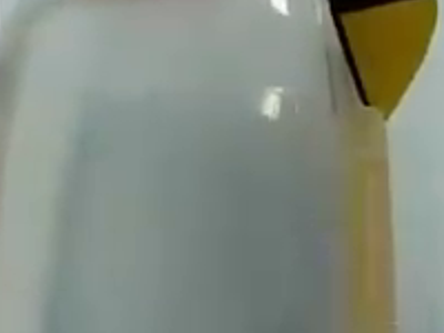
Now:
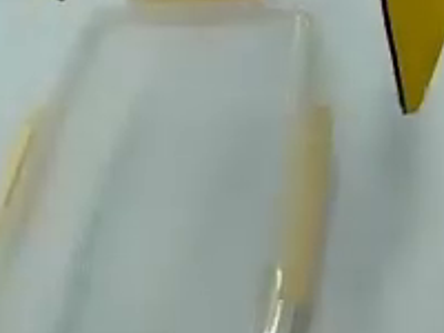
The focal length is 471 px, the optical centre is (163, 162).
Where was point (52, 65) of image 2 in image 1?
out of view
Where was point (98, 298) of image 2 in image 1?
out of view
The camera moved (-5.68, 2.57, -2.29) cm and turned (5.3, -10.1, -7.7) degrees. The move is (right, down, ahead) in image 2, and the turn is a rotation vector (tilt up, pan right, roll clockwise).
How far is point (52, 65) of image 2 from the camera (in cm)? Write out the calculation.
Same point in image 1: out of view, so can't triangulate
Depth: about 30.9 cm
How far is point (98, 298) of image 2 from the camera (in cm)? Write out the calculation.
Same point in image 1: out of view, so can't triangulate
Depth: about 21.5 cm
